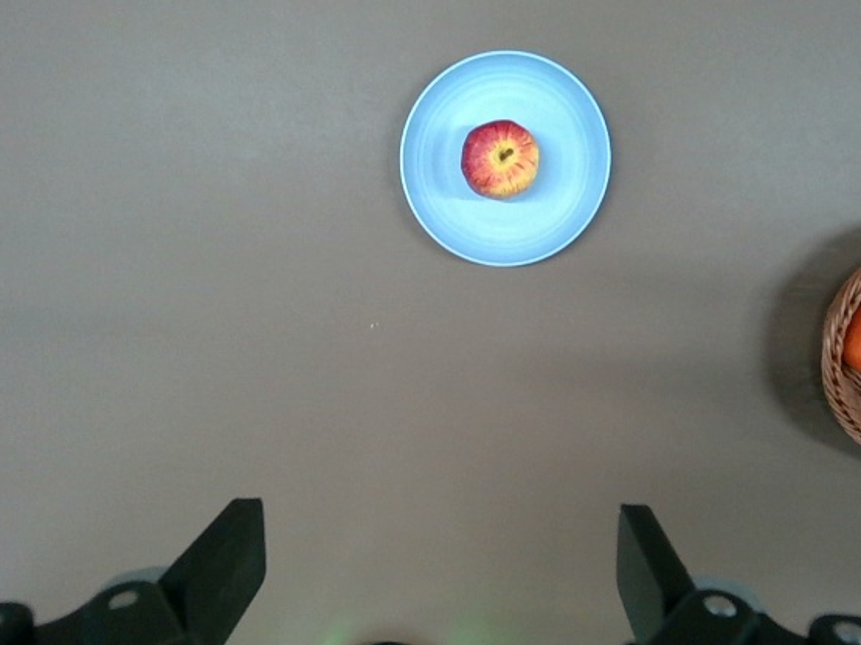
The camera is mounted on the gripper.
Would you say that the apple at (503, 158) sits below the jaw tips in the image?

no

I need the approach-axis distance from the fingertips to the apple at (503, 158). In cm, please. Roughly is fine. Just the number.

38

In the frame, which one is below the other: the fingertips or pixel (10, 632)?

pixel (10, 632)

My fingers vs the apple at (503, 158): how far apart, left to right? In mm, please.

31 right

